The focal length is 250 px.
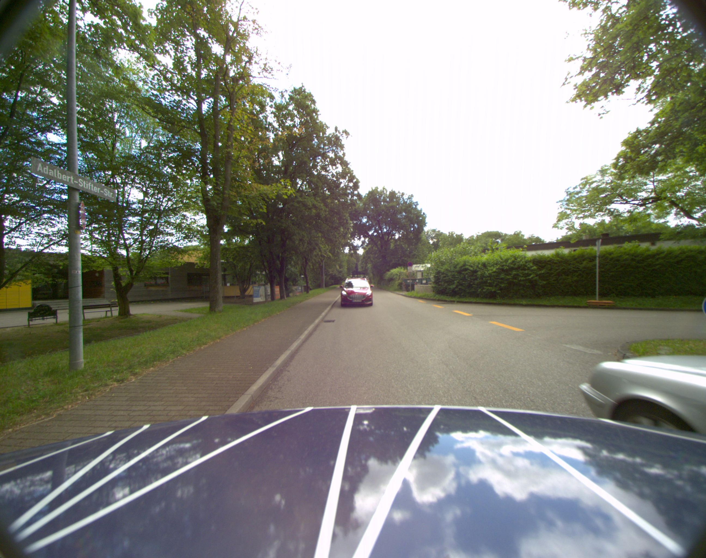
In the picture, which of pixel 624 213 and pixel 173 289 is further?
pixel 173 289

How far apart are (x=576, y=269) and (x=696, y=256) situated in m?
4.05

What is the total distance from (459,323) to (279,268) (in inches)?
475

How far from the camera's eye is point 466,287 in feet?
51.1

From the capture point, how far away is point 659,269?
1114 cm

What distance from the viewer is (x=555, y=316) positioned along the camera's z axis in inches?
391

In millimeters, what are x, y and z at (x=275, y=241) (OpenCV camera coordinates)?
(-5150, -2586, 16106)

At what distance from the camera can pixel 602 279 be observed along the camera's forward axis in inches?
470

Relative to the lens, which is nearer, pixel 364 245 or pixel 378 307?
pixel 378 307

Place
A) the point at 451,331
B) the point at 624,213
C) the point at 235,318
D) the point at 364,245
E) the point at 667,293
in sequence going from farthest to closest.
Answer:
1. the point at 364,245
2. the point at 624,213
3. the point at 667,293
4. the point at 235,318
5. the point at 451,331

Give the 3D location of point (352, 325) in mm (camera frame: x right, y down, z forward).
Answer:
(-80, 1595, 9015)

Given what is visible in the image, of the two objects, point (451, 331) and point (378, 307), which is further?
point (378, 307)

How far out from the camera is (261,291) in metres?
28.5

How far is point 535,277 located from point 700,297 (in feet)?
20.0

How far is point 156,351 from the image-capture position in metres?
5.18

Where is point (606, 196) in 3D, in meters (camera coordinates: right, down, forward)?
(16.78, -5.68, 16.47)

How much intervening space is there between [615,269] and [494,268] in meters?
4.94

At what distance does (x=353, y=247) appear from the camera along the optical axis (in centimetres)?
4210

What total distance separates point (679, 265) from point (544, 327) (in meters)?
8.96

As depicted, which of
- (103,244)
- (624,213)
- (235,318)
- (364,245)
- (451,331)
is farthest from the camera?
(364,245)

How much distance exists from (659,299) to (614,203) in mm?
10932

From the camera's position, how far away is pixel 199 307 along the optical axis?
21.4 metres

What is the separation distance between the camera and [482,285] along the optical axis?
1476cm
